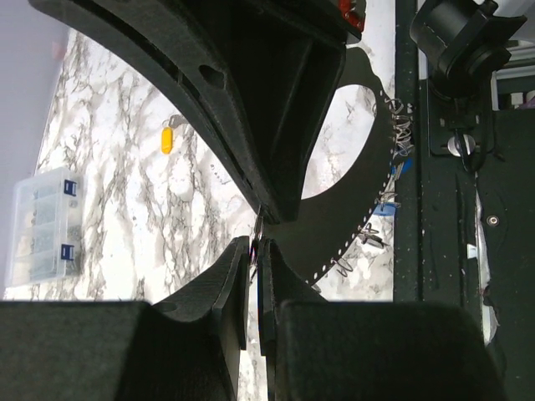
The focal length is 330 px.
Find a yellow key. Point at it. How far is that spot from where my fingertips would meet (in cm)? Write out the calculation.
Where the fingertips would meet: at (255, 246), depth: about 14.9 cm
Yellow key: at (168, 131), depth: about 57.4 cm
Forward = object depth - fingertip depth = 57.4 - 14.9 = 42.5 cm
Right of the fingertips: about -17.2 cm
Down from the fingertips: about -14.7 cm
Straight-line distance = sqrt(forward^2 + right^2 + down^2) = sqrt(42.5^2 + (-17.2)^2 + (-14.7)^2) = 48.1 cm
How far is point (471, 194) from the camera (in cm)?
38.7
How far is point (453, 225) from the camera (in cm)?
38.8
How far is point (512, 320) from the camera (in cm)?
34.6
